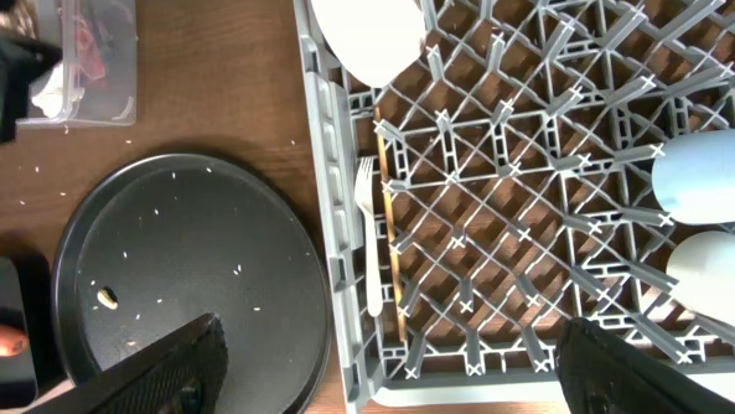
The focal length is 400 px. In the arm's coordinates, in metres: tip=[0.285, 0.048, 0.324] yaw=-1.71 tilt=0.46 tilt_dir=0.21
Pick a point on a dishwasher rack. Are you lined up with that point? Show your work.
Dishwasher rack: at (588, 62)
Spot straight below the gripper: (448, 227)
Offset right in the picture ≈ 0.133 m
Offset up in the picture ≈ 0.161 m
Picture right, in the arm's axes = (cos(yaw), sin(yaw)) = (cos(-1.71), sin(-1.71)) = (-0.139, -0.990)
Picture up, in the arm's axes = (-sin(yaw), cos(yaw)) = (0.990, -0.139)
Move = offset right × picture right + offset up × picture up = 0.133 × (-0.139, -0.990) + 0.161 × (0.990, -0.139) = (0.141, -0.154) m
Goal = tip + move = (0.285, 0.048) + (0.141, -0.154) = (0.426, -0.106) m
Distance to move = √(0.141² + (-0.154)²) = 0.209 m
Lined up (within 0.02 m)? 0.209 ≥ 0.02, so no
